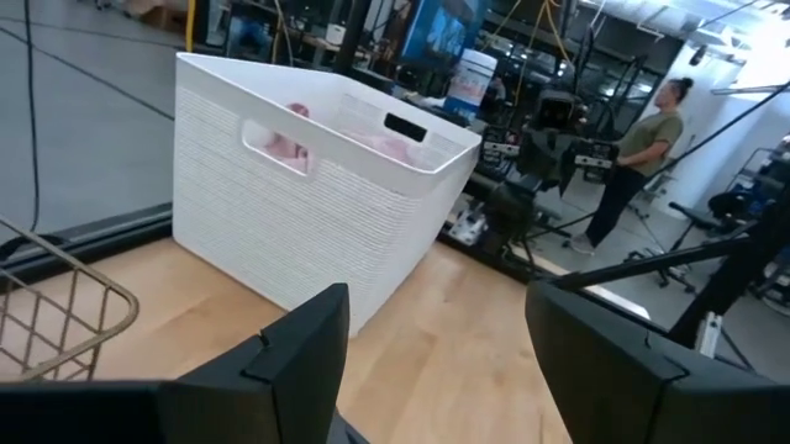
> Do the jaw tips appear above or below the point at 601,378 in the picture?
above
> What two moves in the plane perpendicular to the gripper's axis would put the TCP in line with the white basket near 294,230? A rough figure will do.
left 11 centimeters, down 8 centimeters
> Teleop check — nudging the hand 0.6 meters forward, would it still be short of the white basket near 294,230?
no
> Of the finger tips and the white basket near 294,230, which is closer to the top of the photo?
the white basket near 294,230
